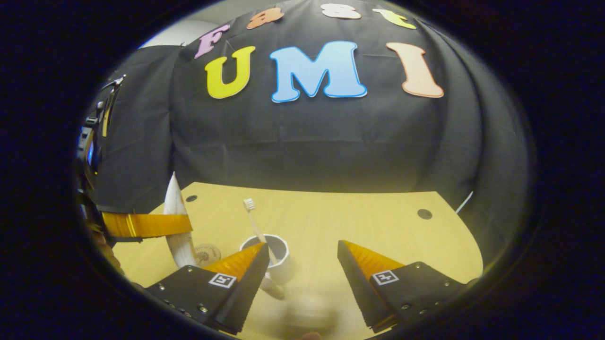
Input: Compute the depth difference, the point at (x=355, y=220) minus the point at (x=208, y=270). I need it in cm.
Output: around 30.2 cm
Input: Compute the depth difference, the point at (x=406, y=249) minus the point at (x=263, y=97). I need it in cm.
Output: around -29.1 cm
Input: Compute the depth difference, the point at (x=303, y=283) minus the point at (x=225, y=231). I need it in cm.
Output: around -13.9 cm
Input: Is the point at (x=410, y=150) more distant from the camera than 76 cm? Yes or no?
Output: no
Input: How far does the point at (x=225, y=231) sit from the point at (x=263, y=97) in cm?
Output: around 56.1 cm
